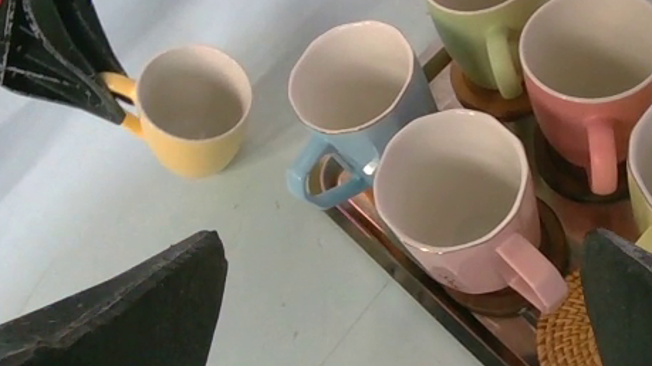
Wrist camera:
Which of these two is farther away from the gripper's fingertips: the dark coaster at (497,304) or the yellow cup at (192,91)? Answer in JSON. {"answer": "yellow cup"}
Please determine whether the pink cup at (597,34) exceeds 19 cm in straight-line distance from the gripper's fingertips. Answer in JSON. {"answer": true}
